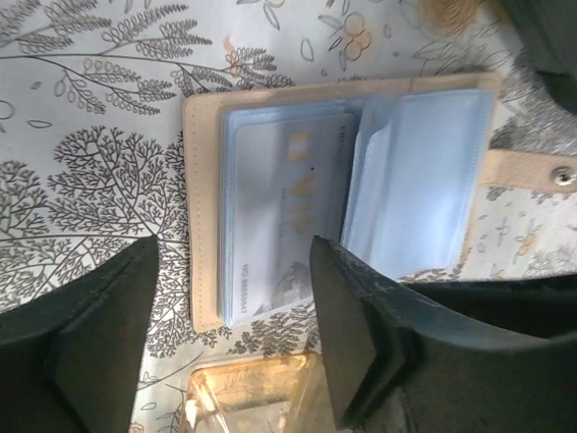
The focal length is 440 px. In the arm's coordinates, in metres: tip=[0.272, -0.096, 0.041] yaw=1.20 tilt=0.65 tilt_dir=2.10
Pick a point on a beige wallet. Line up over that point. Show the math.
Beige wallet: at (551, 173)
Going straight down, the gripper lands at: (211, 221)
Gap right in the image ~ 0.182 m
Gap up in the image ~ 0.000 m
Image right, in the arm's axes = (cos(yaw), sin(yaw)) = (cos(1.20), sin(1.20)) = (0.362, 0.932)
Image up, in the arm's axes = (-sin(yaw), cos(yaw)) = (-0.932, 0.362)
Move = gap right * image right + gap up * image up = 0.182 * (0.362, 0.932) + 0.000 * (-0.932, 0.362) = (0.066, 0.170) m
Target = tip + move = (0.272, -0.096) + (0.066, 0.170) = (0.338, 0.074) m
Distance to move = sqrt(0.066**2 + 0.170**2) = 0.182 m
Already lined up (within 0.02 m)? 0.182 >= 0.02, so no
